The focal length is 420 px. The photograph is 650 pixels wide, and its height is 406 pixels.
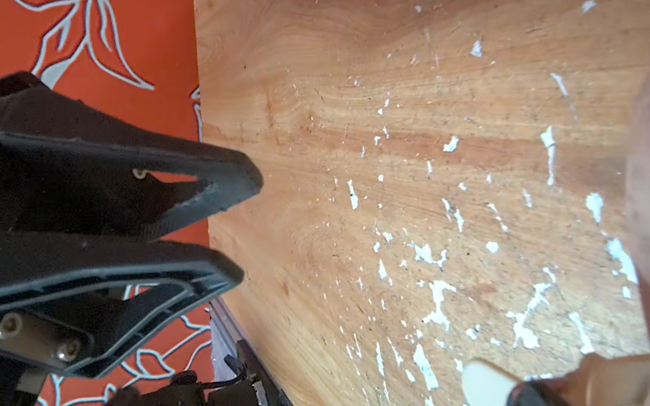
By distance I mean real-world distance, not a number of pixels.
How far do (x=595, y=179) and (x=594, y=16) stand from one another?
0.05m

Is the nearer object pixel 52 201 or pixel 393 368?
pixel 52 201

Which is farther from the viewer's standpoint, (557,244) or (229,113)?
(229,113)

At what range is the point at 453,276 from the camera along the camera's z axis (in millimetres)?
221

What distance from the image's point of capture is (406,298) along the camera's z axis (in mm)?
259

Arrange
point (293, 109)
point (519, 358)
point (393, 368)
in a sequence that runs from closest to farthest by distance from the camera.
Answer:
point (519, 358) → point (393, 368) → point (293, 109)

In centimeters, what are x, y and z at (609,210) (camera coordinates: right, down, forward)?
(10.0, 0.2, 14.6)

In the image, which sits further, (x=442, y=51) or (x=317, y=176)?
(x=317, y=176)

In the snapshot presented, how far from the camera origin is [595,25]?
0.14 meters

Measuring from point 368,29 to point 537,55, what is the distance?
12.2cm

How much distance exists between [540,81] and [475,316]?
108 mm

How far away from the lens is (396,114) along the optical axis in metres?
0.24

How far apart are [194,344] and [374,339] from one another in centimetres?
60.0

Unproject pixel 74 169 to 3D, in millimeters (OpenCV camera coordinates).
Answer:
(-80, -11, 135)

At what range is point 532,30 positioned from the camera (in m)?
0.16

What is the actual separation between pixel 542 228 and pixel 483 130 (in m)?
0.05

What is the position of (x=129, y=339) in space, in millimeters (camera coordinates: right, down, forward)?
(-61, 39, 137)

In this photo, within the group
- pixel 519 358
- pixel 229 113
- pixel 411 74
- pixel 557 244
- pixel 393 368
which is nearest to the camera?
pixel 557 244

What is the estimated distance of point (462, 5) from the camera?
0.19 meters

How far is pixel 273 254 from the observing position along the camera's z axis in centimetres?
46.3

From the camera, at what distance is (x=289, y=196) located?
40.5cm

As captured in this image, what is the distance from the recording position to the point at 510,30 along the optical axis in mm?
170

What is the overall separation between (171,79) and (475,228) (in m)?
0.64
